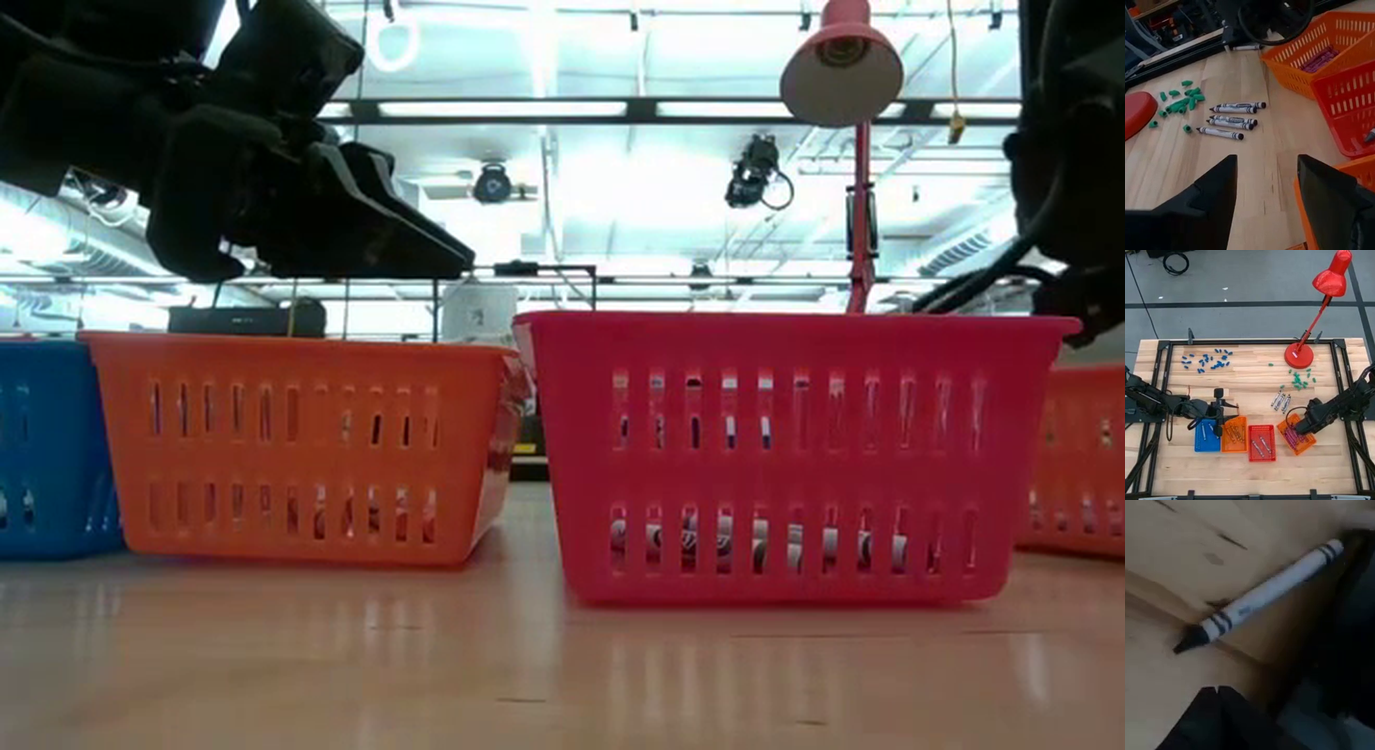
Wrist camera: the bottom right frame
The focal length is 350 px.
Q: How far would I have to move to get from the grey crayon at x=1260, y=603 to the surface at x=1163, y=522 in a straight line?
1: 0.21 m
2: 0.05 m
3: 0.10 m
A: 2
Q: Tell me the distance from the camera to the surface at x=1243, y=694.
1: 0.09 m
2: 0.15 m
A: 2
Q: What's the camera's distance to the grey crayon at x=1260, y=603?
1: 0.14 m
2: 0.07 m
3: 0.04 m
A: 1
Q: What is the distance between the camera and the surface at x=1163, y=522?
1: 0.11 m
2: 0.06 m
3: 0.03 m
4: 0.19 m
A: 1
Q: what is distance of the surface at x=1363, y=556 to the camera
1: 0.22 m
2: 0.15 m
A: 2
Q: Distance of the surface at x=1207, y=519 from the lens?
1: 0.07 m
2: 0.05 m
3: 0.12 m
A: 3
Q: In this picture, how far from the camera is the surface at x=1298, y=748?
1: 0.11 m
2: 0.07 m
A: 2
